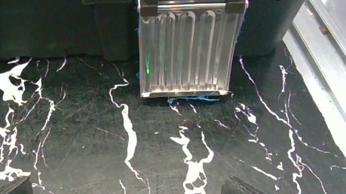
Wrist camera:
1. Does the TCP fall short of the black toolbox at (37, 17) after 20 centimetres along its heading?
no
